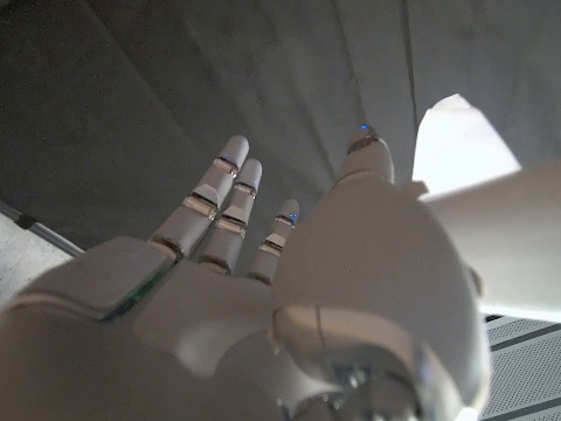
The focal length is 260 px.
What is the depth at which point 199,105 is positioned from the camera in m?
0.43

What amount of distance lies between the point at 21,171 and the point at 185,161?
289 millimetres

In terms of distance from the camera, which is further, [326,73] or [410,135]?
[410,135]

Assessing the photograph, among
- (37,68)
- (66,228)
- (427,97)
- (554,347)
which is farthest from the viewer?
(554,347)

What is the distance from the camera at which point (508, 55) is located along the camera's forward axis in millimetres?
438

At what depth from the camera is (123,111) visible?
16.56 inches

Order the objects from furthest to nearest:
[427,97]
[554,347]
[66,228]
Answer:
[554,347] → [66,228] → [427,97]

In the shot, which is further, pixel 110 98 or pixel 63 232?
pixel 63 232

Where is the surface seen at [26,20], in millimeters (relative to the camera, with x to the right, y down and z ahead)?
(-331, -228, 339)

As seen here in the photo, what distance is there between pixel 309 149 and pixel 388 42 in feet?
0.63

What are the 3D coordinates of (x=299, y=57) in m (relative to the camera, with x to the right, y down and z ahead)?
(0.029, -0.213, 0.402)

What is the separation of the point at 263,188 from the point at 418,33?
1.143 ft

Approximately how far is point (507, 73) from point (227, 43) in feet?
1.54

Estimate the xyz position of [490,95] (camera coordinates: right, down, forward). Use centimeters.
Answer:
(37.3, -18.9, 47.6)

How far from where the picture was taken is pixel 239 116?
1.464ft

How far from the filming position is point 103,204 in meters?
0.52

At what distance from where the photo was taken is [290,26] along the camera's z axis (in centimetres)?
37.7

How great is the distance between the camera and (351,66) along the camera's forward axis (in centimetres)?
41.8

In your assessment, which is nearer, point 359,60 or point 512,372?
point 359,60

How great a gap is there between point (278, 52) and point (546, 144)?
585 millimetres

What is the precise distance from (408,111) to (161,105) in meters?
0.42

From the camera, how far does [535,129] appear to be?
1.736 ft

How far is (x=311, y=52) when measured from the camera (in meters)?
0.40
